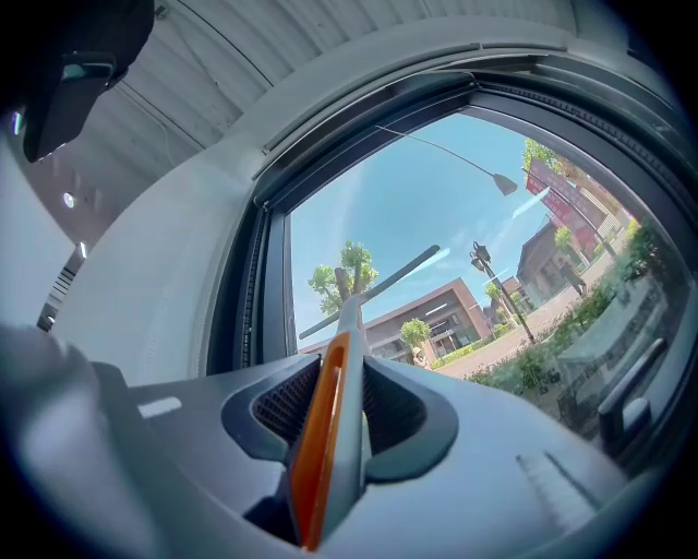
Estimate depth: the spot at pixel x=257, y=256.
A: 347 millimetres
B: 231 millimetres
C: 522 millimetres
Answer: A
Estimate depth: the spot at pixel x=263, y=292.
A: 303 millimetres
B: 155 millimetres
Answer: A
Estimate depth: the spot at pixel x=356, y=150.
A: 588 millimetres
B: 265 millimetres
C: 395 millimetres
Answer: C
Estimate depth: the spot at pixel x=229, y=281.
A: 183 millimetres
B: 296 millimetres
Answer: B
Estimate depth: the spot at pixel x=263, y=142.
A: 831 millimetres
B: 519 millimetres
Answer: A
